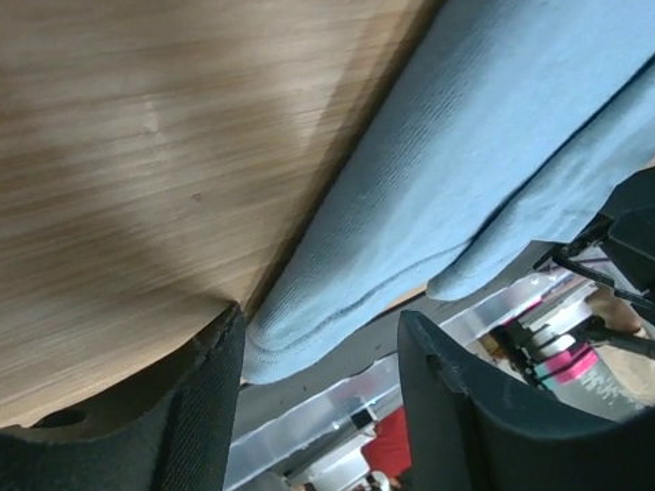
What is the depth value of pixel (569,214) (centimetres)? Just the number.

26

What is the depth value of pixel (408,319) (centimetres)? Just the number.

13

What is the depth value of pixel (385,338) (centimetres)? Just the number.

33

